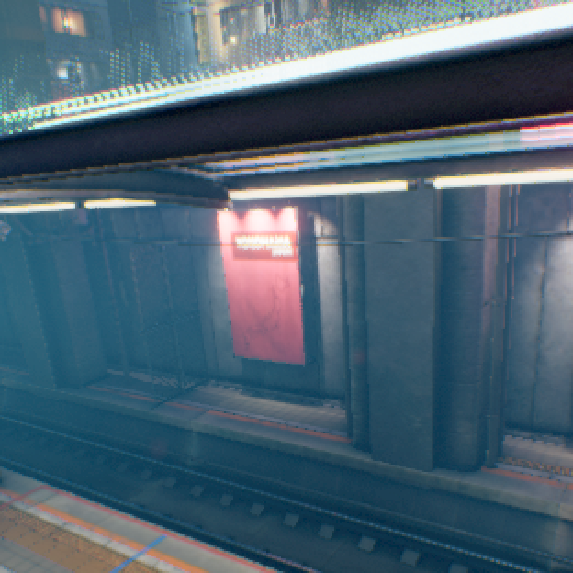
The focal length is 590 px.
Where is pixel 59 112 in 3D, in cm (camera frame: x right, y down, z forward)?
(-1511, -1101, 4156)

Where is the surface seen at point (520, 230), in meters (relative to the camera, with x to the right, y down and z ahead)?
(5.16, -1.10, 13.58)

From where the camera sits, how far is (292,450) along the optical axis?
1492 centimetres

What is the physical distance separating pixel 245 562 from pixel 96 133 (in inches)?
353

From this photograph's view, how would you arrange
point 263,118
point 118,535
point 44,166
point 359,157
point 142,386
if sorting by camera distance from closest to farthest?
point 263,118 < point 44,166 < point 118,535 < point 359,157 < point 142,386

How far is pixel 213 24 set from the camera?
111ft

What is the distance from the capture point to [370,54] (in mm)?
12022

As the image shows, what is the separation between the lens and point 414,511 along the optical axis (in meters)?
12.9

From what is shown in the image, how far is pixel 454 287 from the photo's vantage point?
1223cm

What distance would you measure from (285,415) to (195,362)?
4903 millimetres

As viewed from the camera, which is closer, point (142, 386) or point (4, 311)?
point (142, 386)

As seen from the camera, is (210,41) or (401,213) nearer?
(401,213)

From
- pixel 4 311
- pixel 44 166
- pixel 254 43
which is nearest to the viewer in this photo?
pixel 44 166

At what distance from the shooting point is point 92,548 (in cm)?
1080

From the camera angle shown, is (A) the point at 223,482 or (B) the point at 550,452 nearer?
(B) the point at 550,452

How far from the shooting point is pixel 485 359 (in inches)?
505

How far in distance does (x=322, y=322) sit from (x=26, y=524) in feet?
30.6

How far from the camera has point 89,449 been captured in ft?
58.8

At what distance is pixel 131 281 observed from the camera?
21.2 meters

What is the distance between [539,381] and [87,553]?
35.4ft

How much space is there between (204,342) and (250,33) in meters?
20.3

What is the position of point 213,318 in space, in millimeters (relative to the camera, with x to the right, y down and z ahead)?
(-2394, 1187, 19349)

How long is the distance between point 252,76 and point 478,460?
25648mm
